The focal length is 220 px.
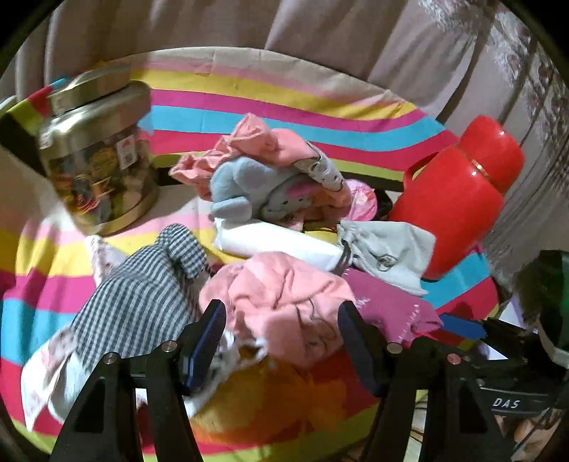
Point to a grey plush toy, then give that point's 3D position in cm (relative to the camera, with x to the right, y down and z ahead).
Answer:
(249,185), at (-2.3, -4.4, 15.5)

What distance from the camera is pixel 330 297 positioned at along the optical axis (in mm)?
155

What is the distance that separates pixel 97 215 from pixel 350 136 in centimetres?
53.3

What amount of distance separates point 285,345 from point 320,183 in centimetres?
14.6

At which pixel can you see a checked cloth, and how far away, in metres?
(142, 295), 0.114 metres

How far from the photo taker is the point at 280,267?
0.161 metres

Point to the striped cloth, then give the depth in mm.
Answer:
(284, 103), 419 mm

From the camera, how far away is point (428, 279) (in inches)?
10.15

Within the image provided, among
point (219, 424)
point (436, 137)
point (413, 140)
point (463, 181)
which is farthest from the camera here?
point (413, 140)

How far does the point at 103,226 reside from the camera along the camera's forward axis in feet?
0.580

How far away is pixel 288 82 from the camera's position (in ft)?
1.265

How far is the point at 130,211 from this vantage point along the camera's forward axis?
193 mm

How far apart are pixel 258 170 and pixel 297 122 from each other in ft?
1.223

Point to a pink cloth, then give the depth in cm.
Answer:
(284,302), 14.9 cm

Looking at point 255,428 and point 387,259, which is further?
point 387,259

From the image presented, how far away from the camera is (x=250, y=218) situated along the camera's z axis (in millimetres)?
193

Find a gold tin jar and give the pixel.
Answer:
(96, 160)

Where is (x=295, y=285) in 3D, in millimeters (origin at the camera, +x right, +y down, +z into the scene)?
(11, 29, 156)

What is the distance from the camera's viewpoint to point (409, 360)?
0.062 meters

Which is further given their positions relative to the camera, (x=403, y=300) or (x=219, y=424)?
(x=403, y=300)

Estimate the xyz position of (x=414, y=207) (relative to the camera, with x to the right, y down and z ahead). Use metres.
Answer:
(0.164, -0.046, 0.231)

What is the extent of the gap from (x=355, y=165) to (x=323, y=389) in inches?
15.81
